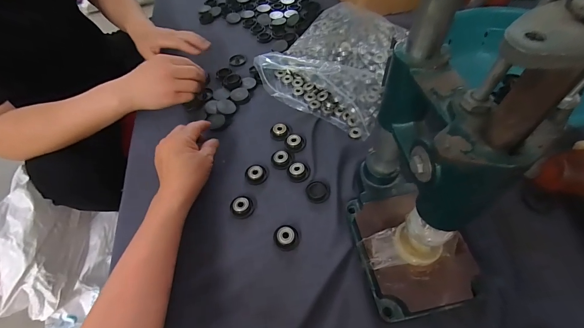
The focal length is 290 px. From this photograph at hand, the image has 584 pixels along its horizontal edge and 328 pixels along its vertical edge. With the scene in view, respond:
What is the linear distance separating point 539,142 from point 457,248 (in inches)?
7.34

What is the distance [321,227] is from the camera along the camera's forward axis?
1.235 feet

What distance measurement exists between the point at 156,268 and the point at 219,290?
0.088 meters

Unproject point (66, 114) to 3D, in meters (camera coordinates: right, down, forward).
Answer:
(-0.355, -0.078, 0.455)

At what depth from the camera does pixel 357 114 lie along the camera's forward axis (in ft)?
1.523

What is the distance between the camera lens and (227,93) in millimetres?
521

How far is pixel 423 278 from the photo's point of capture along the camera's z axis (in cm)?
30.8

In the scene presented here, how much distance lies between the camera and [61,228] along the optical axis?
2.073 ft

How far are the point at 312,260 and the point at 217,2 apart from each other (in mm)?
687

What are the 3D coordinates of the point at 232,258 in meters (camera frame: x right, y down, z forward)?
(-0.076, 0.119, 0.367)

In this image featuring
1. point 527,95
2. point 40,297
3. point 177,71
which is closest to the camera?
point 527,95

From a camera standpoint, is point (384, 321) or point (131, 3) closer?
point (384, 321)

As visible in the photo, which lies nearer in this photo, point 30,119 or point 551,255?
point 551,255

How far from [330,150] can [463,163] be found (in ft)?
0.896

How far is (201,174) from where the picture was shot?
0.383 metres

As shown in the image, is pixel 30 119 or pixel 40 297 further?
pixel 40 297

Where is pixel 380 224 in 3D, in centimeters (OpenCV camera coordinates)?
(10.5, 7.2, 34.2)

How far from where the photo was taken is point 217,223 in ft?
1.279

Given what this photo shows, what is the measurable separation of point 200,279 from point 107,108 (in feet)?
0.991

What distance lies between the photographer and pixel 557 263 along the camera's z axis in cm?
33.9

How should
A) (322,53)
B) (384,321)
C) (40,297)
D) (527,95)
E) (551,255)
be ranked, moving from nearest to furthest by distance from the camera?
(527,95), (384,321), (551,255), (322,53), (40,297)

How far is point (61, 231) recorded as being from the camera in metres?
0.635

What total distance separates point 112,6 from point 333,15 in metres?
0.482
